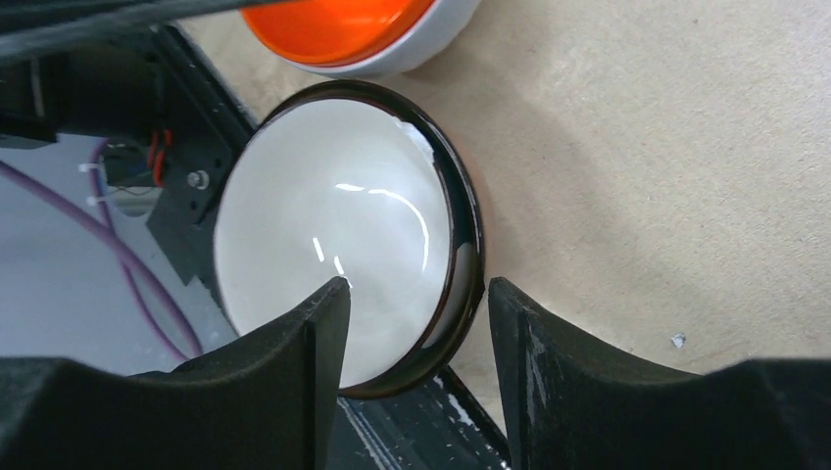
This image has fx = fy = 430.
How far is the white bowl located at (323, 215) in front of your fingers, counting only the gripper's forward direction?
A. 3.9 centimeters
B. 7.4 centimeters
A
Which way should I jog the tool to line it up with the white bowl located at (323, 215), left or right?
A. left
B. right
A
